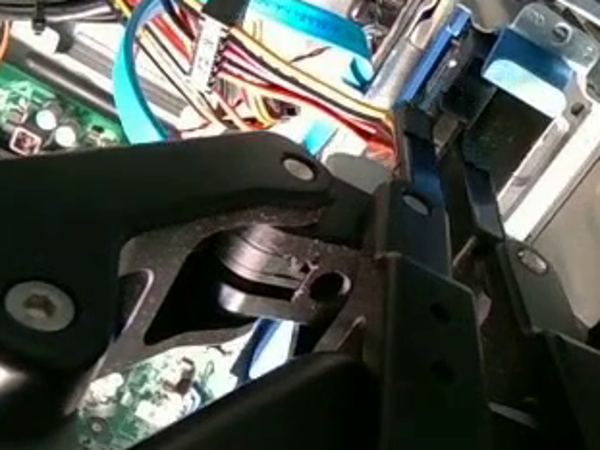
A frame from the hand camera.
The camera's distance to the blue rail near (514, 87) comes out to six inches.
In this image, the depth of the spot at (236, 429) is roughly three inches.
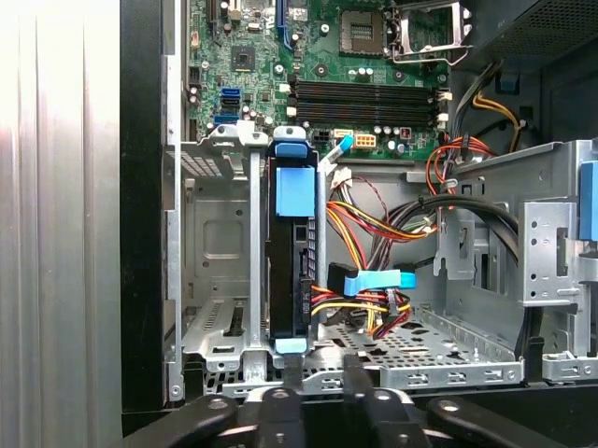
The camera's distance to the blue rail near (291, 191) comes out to eight inches.
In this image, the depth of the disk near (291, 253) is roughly eight inches.
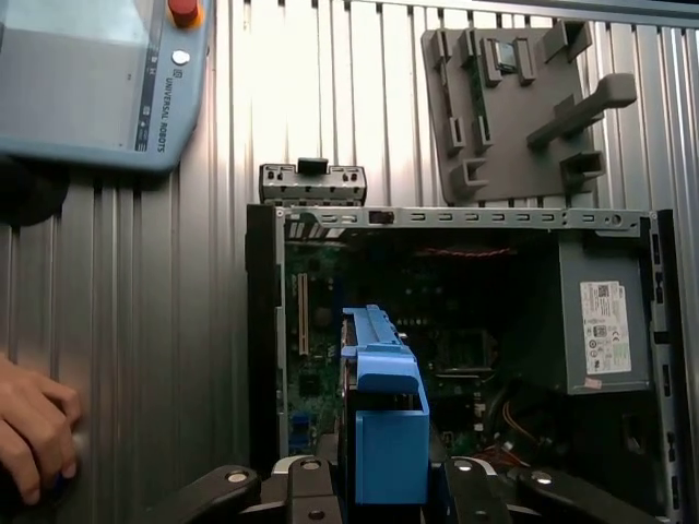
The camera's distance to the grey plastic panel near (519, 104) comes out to twenty-one inches.
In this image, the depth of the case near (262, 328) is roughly twelve inches.
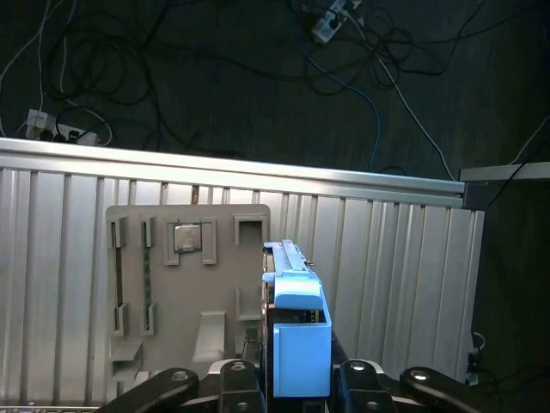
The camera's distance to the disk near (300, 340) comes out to four inches.
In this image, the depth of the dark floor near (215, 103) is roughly forty-eight inches.
